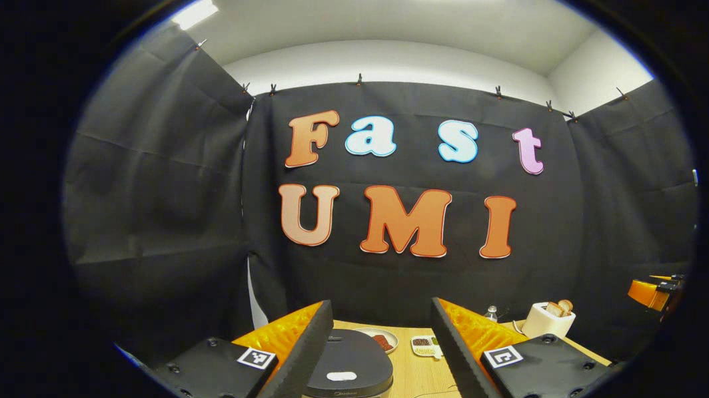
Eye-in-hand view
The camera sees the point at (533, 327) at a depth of 44.3 cm.
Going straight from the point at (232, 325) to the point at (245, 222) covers 66.4 cm.
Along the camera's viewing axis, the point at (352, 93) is 102.2 cm out.
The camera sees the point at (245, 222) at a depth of 104.9 cm.
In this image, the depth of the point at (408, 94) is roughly 95.5 cm.
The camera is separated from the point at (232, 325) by 81.1 cm.
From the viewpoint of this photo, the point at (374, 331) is 70.4 cm away.
